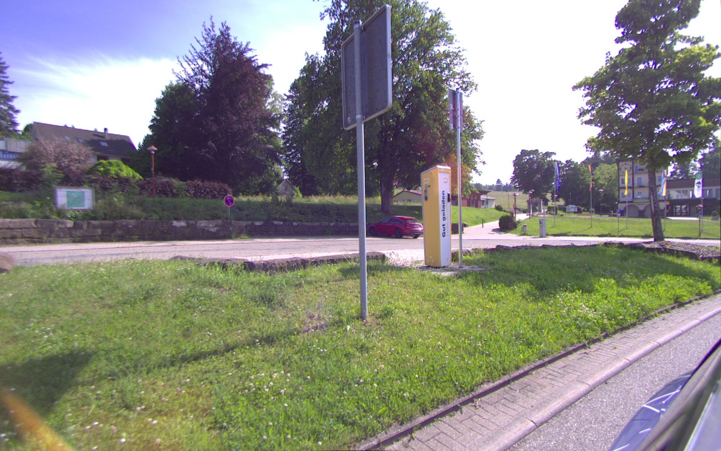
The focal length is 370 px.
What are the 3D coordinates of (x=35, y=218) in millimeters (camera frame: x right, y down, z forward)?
(-12157, -108, 14166)

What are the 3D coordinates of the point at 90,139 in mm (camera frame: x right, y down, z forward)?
(-47945, -14225, 67393)

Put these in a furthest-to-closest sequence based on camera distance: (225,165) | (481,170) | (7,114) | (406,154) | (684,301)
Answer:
(7,114)
(225,165)
(481,170)
(406,154)
(684,301)

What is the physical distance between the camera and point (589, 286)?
6.25 metres

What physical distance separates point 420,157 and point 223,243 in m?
19.3

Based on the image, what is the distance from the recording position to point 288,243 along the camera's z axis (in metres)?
17.1

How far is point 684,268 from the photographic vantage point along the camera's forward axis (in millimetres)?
9362

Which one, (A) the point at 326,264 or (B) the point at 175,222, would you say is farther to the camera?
(B) the point at 175,222

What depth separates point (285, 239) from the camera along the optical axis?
19.8 m

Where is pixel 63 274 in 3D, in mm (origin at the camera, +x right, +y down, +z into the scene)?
(-4401, 765, 5609)

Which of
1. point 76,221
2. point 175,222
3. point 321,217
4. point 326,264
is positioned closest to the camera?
point 326,264

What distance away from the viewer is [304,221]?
25861 mm

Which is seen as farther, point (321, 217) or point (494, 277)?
point (321, 217)

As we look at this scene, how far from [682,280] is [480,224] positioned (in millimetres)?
36048

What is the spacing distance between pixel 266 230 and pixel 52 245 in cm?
1119

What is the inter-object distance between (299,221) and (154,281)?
21072mm

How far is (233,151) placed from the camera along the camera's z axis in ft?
154

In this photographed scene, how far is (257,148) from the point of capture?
55.1 metres

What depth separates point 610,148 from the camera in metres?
14.4

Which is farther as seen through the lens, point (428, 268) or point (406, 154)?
point (406, 154)

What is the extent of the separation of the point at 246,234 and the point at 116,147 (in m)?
63.9

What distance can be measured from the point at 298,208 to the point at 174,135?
101 feet

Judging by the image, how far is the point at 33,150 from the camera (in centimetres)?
2877
